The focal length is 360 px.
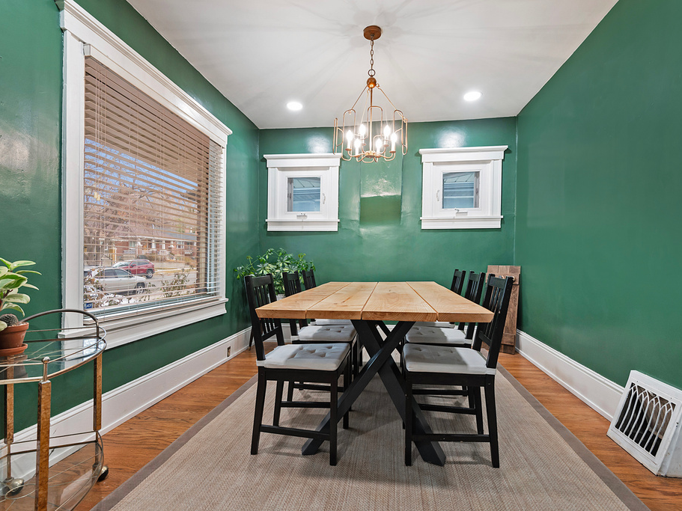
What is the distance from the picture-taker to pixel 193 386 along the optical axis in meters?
2.83

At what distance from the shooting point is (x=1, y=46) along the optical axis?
1563mm

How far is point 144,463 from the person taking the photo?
5.74 ft

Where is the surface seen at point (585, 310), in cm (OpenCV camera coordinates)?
(176, 40, 260)

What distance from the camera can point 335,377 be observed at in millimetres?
1698

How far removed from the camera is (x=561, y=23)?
246cm

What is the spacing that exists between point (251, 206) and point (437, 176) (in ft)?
7.27

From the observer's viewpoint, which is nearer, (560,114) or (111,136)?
(111,136)

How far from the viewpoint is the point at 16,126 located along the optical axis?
1621 millimetres

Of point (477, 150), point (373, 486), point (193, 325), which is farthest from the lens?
point (477, 150)

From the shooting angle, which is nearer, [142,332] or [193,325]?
[142,332]

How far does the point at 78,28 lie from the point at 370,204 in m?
3.04

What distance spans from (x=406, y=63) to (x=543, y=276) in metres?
2.26

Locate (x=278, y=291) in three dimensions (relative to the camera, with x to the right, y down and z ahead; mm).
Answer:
(-707, 405, 4068)

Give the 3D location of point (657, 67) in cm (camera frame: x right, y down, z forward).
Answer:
(170, -101, 193)

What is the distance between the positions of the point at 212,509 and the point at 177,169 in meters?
2.34

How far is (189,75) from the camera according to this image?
3.01 metres

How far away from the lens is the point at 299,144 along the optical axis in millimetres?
4489

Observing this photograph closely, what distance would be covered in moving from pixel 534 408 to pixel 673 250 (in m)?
1.25

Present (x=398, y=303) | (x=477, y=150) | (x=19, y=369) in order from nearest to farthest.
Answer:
(x=19, y=369), (x=398, y=303), (x=477, y=150)

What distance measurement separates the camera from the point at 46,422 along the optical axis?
3.68 feet

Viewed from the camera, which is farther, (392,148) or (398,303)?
(392,148)

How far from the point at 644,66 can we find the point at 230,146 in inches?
131
